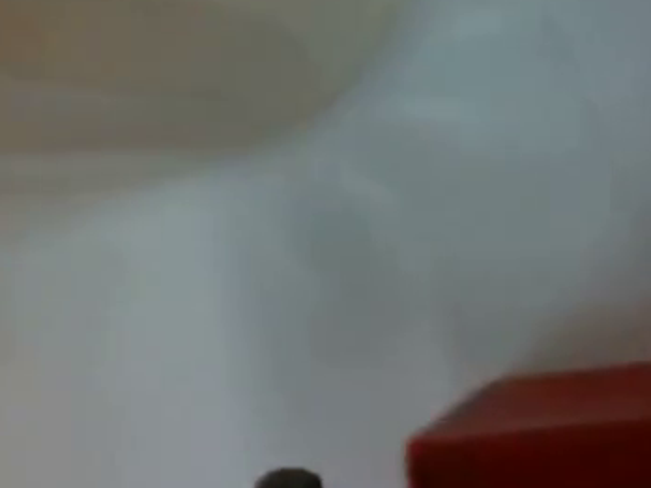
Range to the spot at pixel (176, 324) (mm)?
I'd estimate 199 mm.
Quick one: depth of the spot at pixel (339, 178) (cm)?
Somewhere near 19.0 cm.
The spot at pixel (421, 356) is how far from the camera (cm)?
About 18.3 cm.
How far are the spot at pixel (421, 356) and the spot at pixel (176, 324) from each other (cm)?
4.5 cm
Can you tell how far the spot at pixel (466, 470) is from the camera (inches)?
Roughly 5.1 in from the viewpoint.
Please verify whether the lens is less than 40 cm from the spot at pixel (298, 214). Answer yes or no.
Yes
